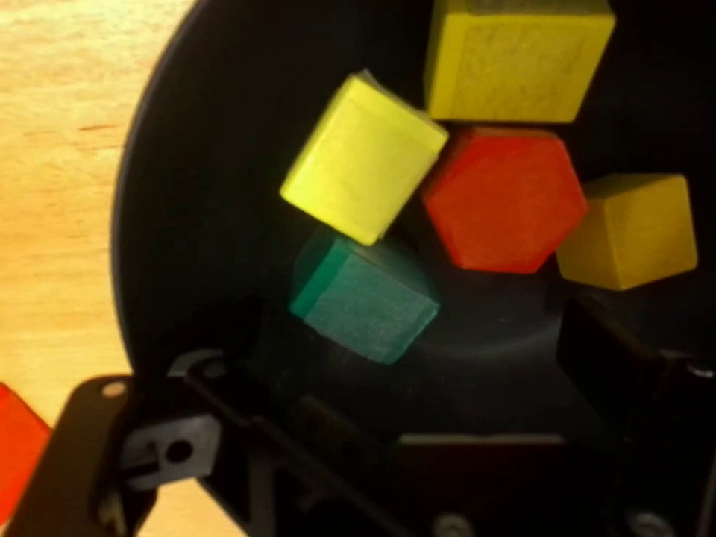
**Question:** Estimate the distance from the camera to point 206,239. Answer in a sentence.
**Answer:** I'd say 13.1 cm.

**Question:** Can you see whether point 108,441 or point 519,380 is farther from the camera? Answer in a sentence.
**Answer:** Point 519,380 is the more distant one.

**Question:** Please tell me the depth of point 163,435 as seen from the camera. Tell me briefly.
**Answer:** Maybe 10.8 cm.

**Question:** Depth reading at point 372,137? Answer in a sentence.
**Answer:** It's roughly 13.1 cm from the lens.

